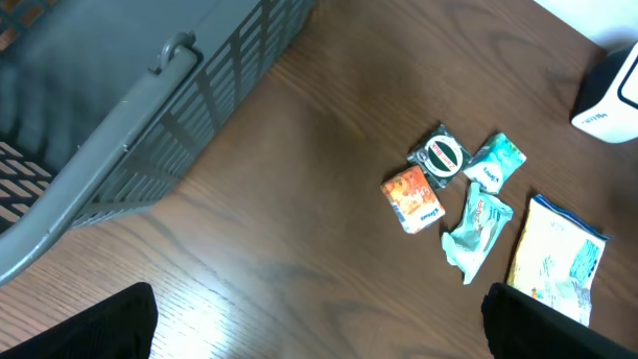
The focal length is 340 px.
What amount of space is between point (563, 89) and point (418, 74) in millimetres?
240

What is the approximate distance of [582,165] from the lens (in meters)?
0.513

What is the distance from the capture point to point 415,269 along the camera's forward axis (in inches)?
17.75

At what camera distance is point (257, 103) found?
1.464 feet

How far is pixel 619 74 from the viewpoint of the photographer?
0.461 m

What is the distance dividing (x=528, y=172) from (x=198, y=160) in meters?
0.465

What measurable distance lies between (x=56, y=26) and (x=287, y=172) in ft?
1.038

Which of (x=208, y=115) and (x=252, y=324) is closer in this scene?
(x=208, y=115)

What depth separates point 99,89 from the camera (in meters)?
0.390

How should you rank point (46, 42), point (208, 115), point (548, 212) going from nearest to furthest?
point (208, 115) → point (46, 42) → point (548, 212)

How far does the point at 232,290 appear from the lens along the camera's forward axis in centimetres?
41.1

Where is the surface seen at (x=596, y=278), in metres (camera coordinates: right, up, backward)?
(0.405, -0.144, -0.491)

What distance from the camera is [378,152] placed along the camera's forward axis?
0.464 m

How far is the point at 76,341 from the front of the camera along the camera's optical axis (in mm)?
68

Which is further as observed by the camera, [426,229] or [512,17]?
[512,17]

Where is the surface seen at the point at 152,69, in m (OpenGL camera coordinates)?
(-0.076, 0.050, -0.154)

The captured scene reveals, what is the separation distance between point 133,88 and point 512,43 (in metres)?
0.557

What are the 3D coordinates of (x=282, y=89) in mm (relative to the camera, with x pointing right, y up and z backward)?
(-49, 121, -454)

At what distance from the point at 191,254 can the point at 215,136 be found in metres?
0.150

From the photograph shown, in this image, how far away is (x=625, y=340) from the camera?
0.484 metres

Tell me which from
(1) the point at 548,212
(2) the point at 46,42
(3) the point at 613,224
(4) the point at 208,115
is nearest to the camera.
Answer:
(4) the point at 208,115

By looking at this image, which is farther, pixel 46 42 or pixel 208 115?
pixel 46 42

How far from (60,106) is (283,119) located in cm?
25.7
